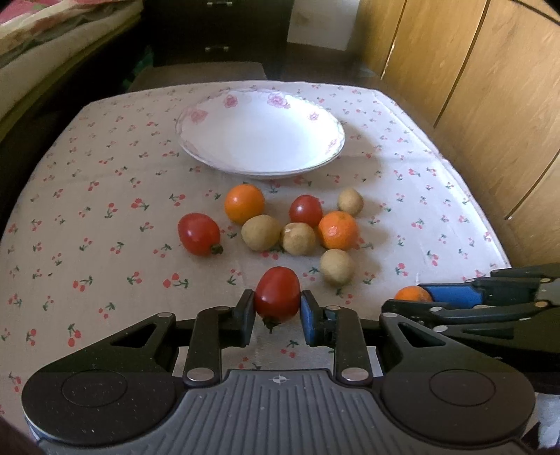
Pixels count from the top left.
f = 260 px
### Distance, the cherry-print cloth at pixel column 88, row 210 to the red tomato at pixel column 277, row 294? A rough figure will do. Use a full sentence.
The distance separating the cherry-print cloth at pixel column 88, row 210 and the red tomato at pixel column 277, row 294 is roughly 0.20 metres.

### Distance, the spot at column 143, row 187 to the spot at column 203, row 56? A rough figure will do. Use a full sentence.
The distance separating the spot at column 143, row 187 and the spot at column 203, row 56 is roughly 0.92 metres.

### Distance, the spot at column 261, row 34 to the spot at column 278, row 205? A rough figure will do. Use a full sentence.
The distance separating the spot at column 261, row 34 and the spot at column 278, row 205 is roughly 0.96 metres.

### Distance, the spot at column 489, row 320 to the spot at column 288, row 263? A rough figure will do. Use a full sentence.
The distance separating the spot at column 489, row 320 and the spot at column 288, row 263 is roughly 0.15 metres.

